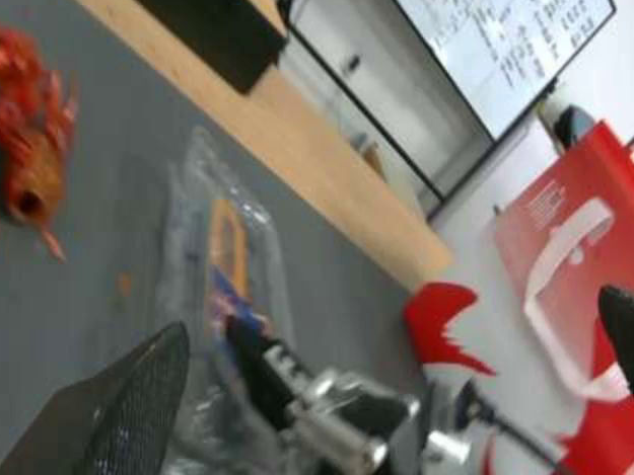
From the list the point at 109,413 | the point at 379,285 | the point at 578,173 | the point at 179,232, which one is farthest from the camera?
the point at 379,285

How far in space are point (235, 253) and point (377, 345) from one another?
0.677 feet

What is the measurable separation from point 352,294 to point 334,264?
0.110 feet

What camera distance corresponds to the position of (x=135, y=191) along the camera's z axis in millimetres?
383

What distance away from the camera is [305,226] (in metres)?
0.571

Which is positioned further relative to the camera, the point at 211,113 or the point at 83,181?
the point at 211,113

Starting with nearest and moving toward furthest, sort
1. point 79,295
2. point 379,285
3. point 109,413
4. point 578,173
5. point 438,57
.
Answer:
point 109,413 < point 79,295 < point 578,173 < point 379,285 < point 438,57

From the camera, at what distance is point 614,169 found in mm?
476

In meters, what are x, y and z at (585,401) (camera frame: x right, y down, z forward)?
(0.250, 0.115, 0.436)

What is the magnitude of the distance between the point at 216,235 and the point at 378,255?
336mm

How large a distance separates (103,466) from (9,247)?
23.8 centimetres

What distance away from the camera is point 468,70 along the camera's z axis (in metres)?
2.959

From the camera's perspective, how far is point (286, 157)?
0.632 meters

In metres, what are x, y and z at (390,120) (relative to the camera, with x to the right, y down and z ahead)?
(0.488, -0.581, 3.302)

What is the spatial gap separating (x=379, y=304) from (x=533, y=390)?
204mm

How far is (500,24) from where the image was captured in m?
2.832

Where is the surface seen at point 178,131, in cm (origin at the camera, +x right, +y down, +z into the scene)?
(-12.8, -7.3, 47.1)

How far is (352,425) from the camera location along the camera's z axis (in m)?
0.224

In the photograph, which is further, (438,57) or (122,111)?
(438,57)

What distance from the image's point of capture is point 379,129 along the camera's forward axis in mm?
3324

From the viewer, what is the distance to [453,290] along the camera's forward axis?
0.576 meters

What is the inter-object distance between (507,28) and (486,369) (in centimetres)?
270.1

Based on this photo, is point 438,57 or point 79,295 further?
point 438,57
